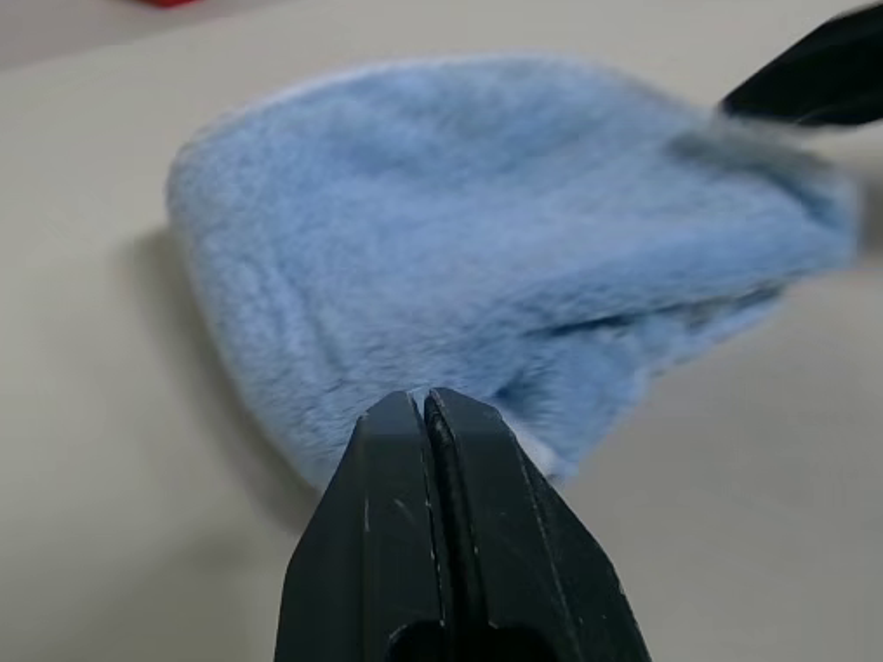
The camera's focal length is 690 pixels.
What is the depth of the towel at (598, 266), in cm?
17.4
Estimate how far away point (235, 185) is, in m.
0.178
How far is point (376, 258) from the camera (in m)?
0.169
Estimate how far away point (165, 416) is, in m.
0.169
